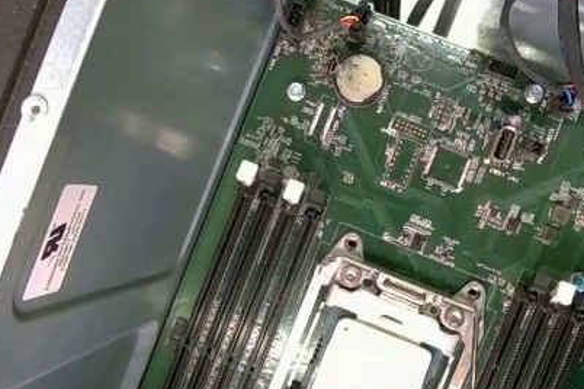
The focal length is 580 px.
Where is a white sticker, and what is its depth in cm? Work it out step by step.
Position in the image: (55, 253)
Edge pixels: (39, 296), (82, 185)
Apparent span = sqrt((82 - 39)^2 + (296 - 185)^2) = 119 px
Real span: about 3.0 cm
Distance = focal length * real span / apparent span = 580 * 3.0 / 119 = 14.6 cm
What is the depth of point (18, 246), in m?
0.11
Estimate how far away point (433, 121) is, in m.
0.24
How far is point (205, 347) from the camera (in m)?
0.25
